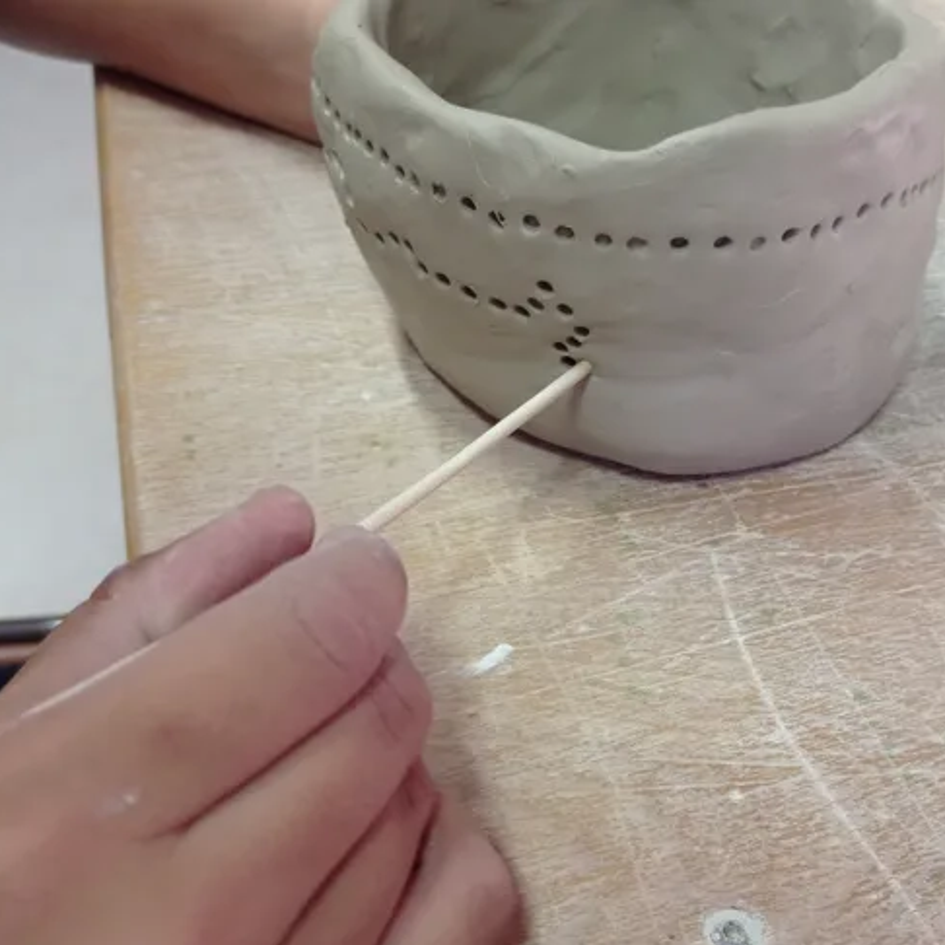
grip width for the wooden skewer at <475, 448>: 0.3 centimeters
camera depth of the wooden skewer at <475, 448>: 34.7 centimeters
